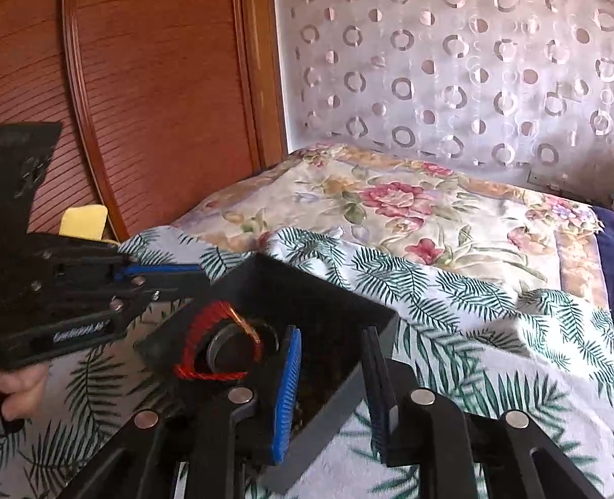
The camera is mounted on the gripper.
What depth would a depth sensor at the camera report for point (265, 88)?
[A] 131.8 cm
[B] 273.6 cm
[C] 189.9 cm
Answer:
[C]
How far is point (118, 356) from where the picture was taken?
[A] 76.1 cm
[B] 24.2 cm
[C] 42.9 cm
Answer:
[B]
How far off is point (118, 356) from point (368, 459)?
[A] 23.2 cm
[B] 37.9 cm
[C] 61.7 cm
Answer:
[A]
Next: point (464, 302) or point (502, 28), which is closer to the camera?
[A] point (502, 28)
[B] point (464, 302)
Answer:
[B]
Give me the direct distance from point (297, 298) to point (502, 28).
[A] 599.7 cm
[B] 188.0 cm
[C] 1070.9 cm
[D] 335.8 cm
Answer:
[B]
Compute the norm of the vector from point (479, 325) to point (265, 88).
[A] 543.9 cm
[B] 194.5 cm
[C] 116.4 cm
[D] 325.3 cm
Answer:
[B]
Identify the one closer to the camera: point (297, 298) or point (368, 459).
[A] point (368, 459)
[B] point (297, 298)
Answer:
[A]
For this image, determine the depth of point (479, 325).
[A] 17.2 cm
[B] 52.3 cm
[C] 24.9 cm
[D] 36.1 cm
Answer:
[B]
